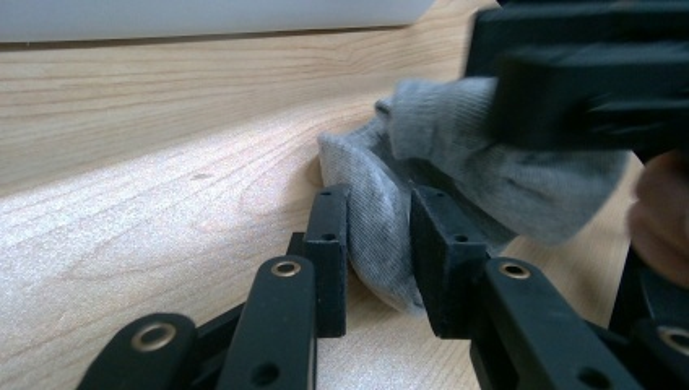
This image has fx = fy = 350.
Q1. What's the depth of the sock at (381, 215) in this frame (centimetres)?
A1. about 9.6 cm

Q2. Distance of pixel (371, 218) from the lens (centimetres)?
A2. about 9.6 cm

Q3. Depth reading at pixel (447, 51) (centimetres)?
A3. about 26.4 cm

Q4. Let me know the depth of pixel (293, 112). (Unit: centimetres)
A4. about 14.6 cm

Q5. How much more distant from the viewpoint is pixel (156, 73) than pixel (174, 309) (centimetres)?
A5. about 3.3 cm

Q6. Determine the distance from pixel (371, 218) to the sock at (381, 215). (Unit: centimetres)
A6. about 0.3 cm

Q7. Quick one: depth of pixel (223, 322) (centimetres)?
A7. about 6.4 cm

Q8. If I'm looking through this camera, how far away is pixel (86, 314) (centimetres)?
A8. about 7.9 cm

